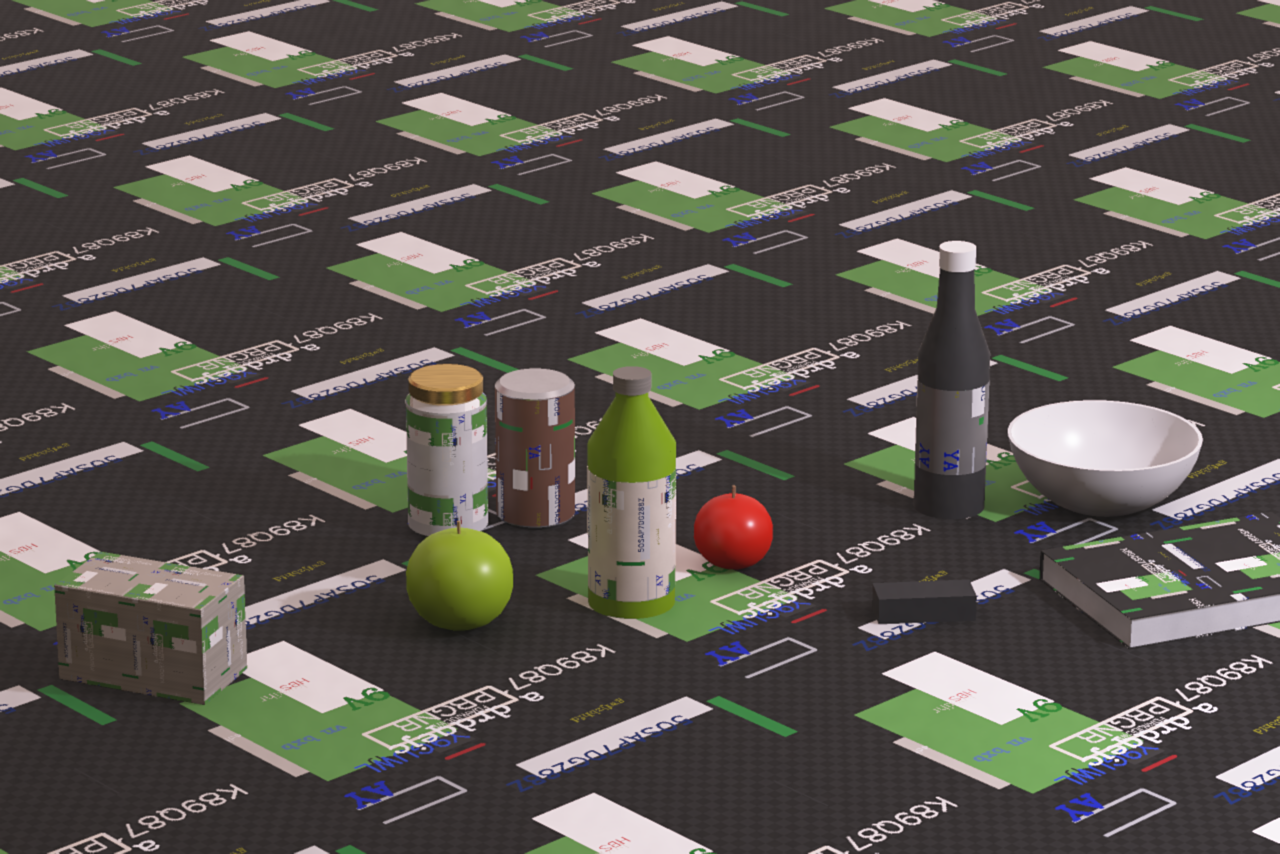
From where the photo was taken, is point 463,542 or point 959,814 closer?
point 959,814

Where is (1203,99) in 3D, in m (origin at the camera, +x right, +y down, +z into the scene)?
(0.643, -0.374, 4.417)

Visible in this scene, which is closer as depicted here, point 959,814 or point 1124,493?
point 959,814

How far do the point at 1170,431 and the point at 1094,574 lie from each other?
27.8cm

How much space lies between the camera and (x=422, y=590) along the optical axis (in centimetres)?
300.3

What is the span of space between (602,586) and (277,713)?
304 millimetres

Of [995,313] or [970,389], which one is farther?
[995,313]

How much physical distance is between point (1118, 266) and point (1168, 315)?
149 mm

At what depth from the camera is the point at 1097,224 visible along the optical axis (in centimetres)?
399.1

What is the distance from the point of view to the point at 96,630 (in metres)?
2.921

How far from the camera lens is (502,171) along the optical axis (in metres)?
4.154

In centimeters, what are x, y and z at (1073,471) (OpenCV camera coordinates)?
(35.8, 3.7, 320.2)

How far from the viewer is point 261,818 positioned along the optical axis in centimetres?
273.4

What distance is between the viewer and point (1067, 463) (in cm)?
333.1

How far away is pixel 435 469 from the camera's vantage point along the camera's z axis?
317.5 cm

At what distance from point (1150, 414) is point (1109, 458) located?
0.170ft

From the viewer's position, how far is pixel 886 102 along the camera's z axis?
440.2 cm
